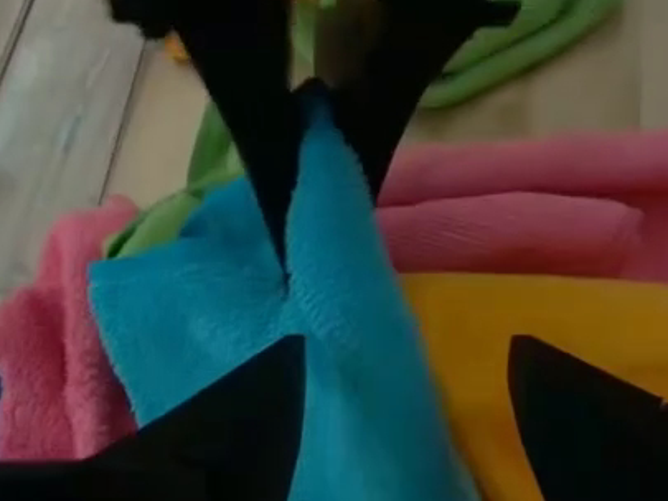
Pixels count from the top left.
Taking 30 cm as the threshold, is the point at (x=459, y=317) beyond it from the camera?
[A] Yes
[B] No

[B] No

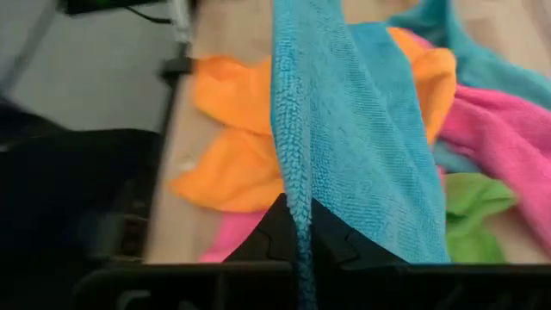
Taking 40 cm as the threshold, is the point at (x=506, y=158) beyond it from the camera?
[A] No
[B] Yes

[A] No

